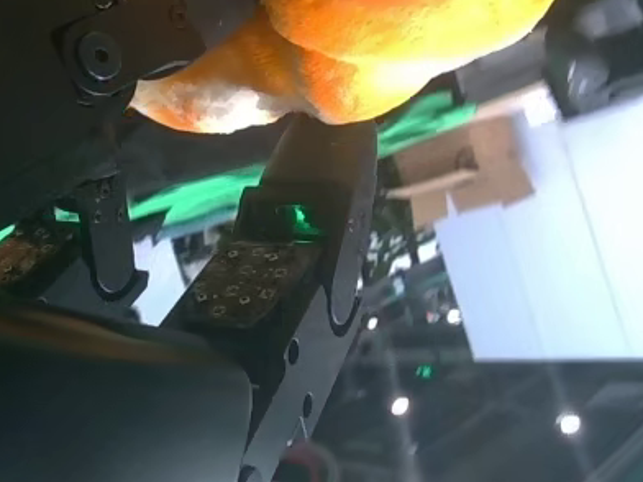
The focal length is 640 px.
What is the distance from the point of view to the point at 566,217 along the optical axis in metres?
2.328

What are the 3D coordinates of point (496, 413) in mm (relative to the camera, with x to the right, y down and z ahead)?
(1155, 1150, 4453)

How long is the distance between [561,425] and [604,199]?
7.633 ft

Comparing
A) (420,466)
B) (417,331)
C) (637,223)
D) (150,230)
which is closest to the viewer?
(150,230)

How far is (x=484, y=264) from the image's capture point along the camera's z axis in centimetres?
261.8

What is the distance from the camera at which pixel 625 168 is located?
7.036 ft

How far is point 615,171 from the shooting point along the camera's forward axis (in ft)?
7.124

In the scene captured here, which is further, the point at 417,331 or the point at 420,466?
the point at 417,331

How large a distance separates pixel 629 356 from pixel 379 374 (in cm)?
319.2

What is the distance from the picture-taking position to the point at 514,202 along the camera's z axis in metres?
2.286

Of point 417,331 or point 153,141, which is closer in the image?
point 153,141

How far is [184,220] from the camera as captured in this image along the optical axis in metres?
1.449

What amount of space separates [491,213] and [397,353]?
293.2 cm

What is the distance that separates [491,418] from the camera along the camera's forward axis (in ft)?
14.424

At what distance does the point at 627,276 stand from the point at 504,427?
7.572 ft

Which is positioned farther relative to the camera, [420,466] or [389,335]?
[389,335]

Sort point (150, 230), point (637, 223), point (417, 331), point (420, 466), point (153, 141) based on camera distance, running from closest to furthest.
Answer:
point (153, 141) → point (150, 230) → point (637, 223) → point (420, 466) → point (417, 331)

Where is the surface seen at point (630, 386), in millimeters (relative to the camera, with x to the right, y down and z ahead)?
(1964, 921, 4316)

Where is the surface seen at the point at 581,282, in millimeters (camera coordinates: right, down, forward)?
(913, 144, 2354)

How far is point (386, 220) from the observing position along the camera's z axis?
4.155 m

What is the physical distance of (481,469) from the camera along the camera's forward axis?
12.716ft

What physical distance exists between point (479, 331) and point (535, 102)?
42.04 inches

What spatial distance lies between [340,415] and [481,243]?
9.103 feet
